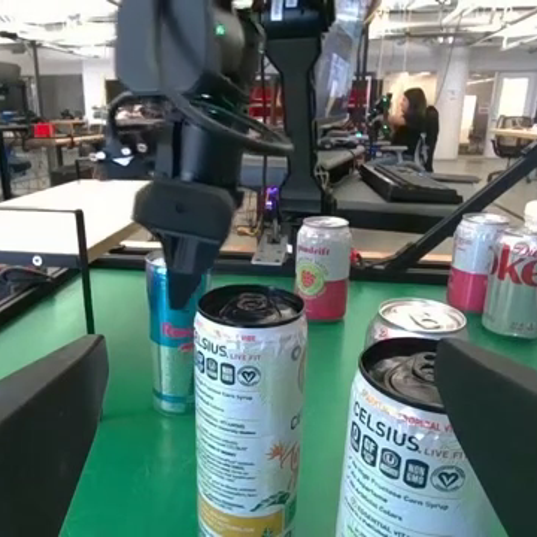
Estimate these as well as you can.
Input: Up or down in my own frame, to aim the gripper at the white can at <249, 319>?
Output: down
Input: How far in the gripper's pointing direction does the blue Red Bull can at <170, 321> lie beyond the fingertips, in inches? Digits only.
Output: 9.9
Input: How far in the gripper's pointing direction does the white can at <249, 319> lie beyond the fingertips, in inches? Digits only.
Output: 4.2
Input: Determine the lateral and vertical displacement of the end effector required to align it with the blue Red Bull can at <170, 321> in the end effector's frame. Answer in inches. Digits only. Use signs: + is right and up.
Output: [-2.3, -4.4]
